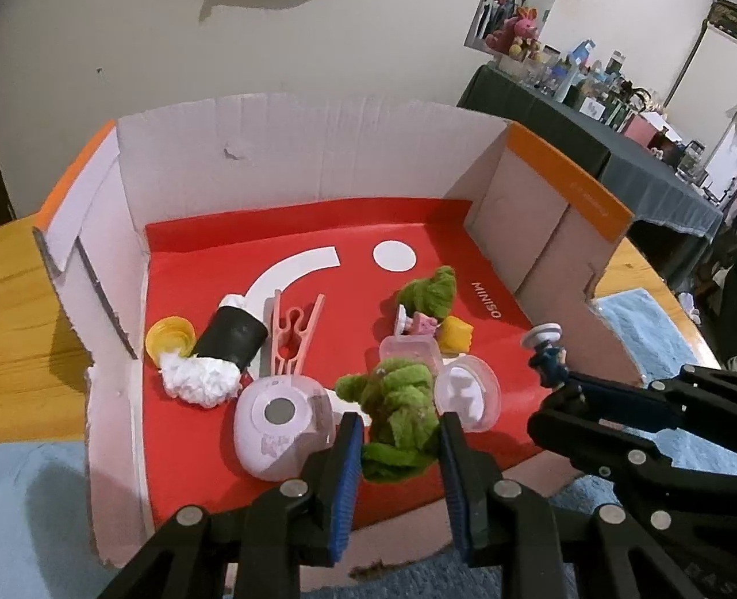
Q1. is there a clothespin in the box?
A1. Yes, a pink one

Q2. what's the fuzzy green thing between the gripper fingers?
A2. A crumpled piece of fuzzy green fabric or plush

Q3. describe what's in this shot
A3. A black gripper with a fuzzy green item between its fingers is over an open cardboard box with a red floor, holding a pink clothespin, a yellow cap, a rounded pale pink case and other small items.

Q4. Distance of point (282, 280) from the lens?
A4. approx. 23 cm

